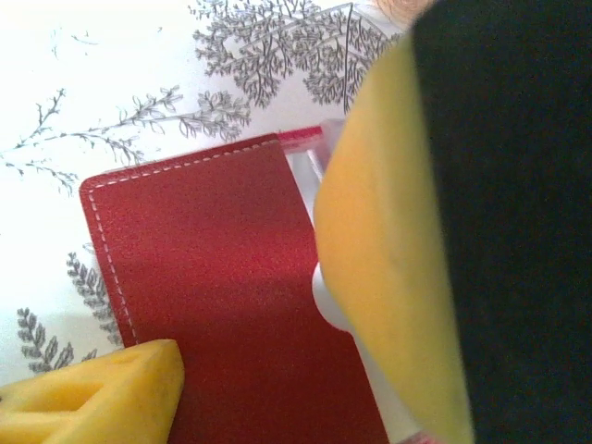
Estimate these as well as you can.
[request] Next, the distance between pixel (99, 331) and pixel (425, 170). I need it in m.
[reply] 0.098 metres.
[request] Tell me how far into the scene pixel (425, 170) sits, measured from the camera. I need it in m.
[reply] 0.029 metres.
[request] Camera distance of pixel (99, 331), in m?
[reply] 0.096 metres.
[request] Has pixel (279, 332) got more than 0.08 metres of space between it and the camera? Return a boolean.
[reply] True
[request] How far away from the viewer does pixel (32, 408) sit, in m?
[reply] 0.063 metres.
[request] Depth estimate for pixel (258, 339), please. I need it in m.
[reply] 0.099 metres.
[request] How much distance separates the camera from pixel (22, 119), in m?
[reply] 0.104 metres.
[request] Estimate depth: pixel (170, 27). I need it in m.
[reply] 0.120 metres.
